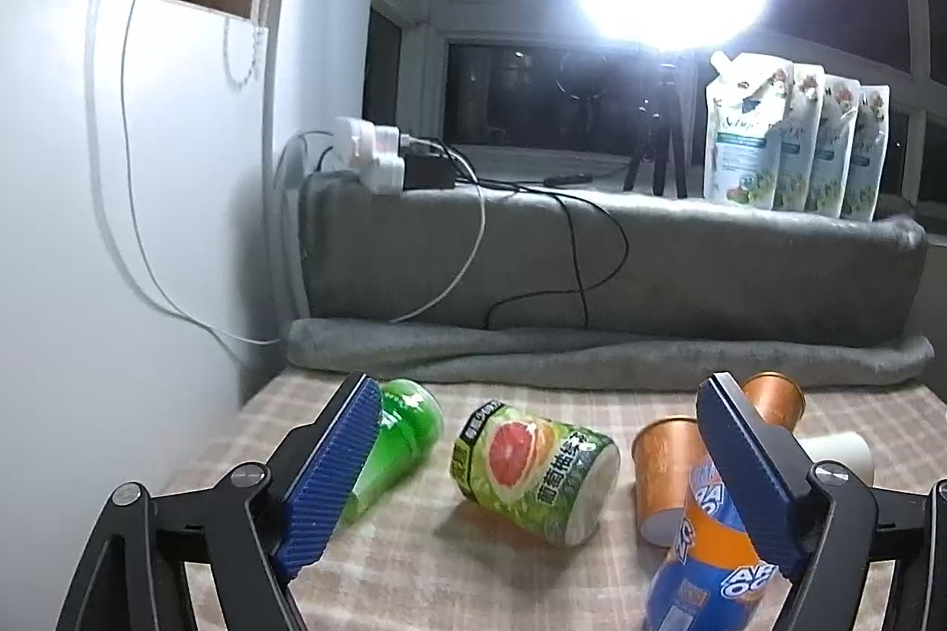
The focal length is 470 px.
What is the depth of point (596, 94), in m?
1.205
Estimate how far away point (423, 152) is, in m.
0.501
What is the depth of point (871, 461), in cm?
25.8
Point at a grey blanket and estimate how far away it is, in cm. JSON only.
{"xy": [530, 356], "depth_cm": 48.7}
